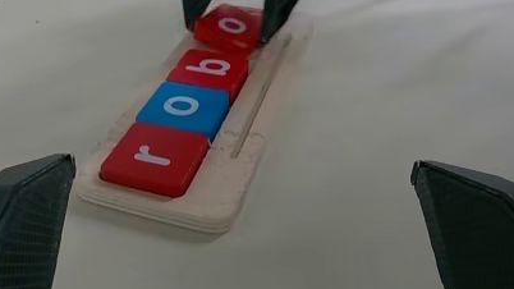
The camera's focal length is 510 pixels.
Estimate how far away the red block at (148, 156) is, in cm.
20.2
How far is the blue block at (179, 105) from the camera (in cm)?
22.5
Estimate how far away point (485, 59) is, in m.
0.271
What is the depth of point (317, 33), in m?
0.291
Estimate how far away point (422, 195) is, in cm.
10.1
